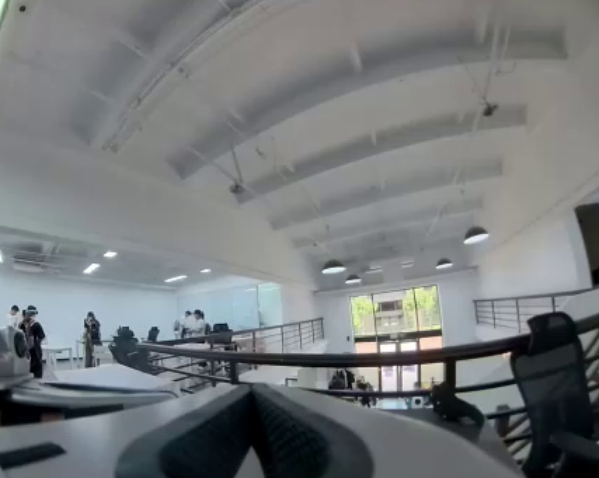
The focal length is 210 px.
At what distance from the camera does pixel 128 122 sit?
5.679 feet

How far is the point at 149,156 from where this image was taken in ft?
8.147

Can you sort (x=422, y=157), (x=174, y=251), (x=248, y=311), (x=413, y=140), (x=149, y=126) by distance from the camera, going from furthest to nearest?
(x=248, y=311)
(x=422, y=157)
(x=413, y=140)
(x=174, y=251)
(x=149, y=126)

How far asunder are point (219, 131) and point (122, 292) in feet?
16.243

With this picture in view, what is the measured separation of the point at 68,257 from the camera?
3.324 m

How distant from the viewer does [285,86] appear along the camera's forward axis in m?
2.249

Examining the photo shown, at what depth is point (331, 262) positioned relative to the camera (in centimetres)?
461.6

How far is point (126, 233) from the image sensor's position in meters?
2.000

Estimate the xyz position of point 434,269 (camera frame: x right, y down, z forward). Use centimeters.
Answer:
(428.3, 83.0, 637.3)

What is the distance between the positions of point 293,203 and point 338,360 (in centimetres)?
410.4

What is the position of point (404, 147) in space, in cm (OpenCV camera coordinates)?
(171.8, -149.1, 335.3)

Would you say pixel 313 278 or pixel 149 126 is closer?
pixel 149 126

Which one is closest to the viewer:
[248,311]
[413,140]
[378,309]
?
[413,140]

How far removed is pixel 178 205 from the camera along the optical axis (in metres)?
2.907

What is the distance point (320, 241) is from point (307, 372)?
13.874 ft

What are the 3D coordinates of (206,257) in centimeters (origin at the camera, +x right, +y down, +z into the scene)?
(-149.1, 26.9, 320.3)

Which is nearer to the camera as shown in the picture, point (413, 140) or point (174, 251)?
point (174, 251)

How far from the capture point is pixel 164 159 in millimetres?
2737

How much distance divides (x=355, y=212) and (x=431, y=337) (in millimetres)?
4302

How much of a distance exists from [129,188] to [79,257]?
376.5 cm

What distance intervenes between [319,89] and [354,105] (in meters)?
0.649

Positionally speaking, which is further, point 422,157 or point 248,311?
point 248,311

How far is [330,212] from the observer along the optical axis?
501.4cm
